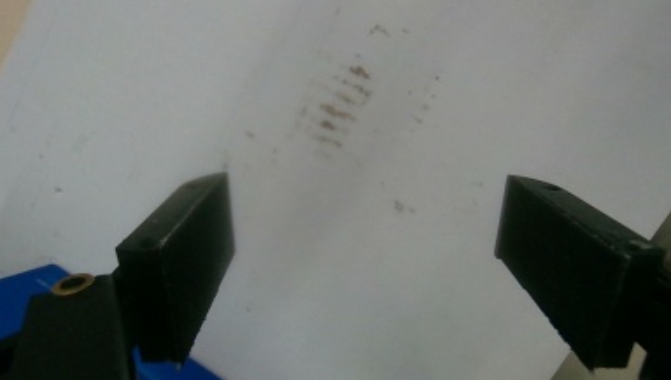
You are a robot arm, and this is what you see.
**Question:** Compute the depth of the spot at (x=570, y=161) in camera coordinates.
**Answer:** 27.1 cm

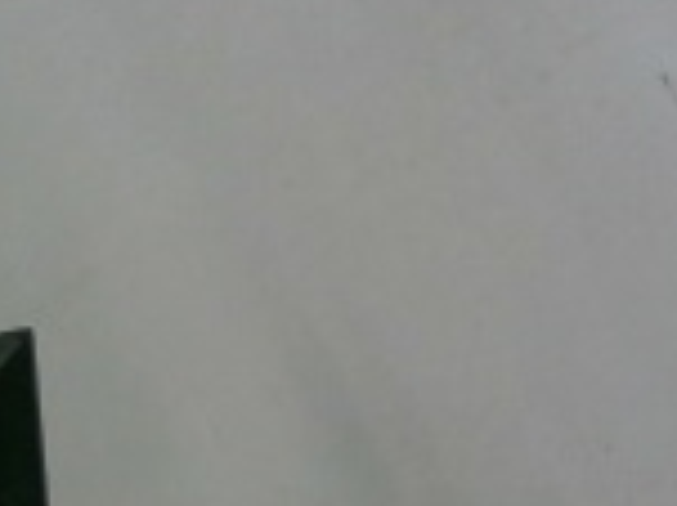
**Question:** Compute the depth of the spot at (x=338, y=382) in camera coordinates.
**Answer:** 23.6 cm

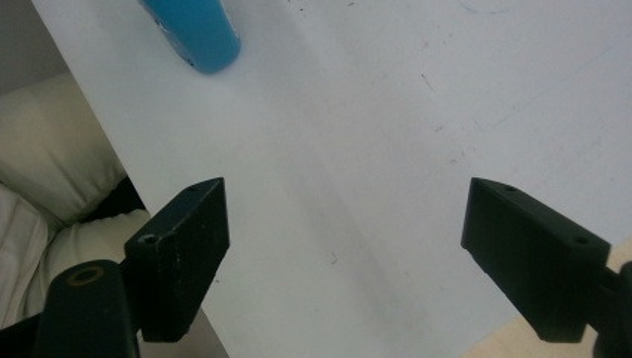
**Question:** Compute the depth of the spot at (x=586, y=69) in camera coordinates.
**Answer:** 25.7 cm

